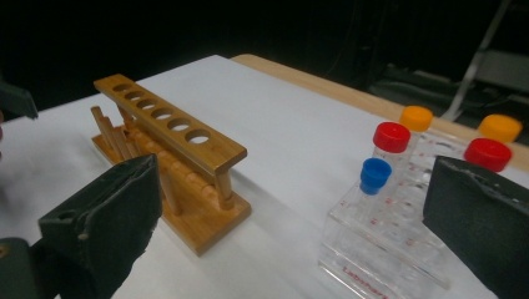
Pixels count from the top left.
Query: how long the blue cap @ (376, 173) in real life
Measure in mm. Digits only.
Result: 22
Query: Which is closer: the wooden rack @ (198, 155), the blue cap @ (376, 173)?
Result: blue cap
Query: Can you tell whether the blue cap @ (376, 173) is broader than 30 mm? Reply YES or NO.
Result: NO
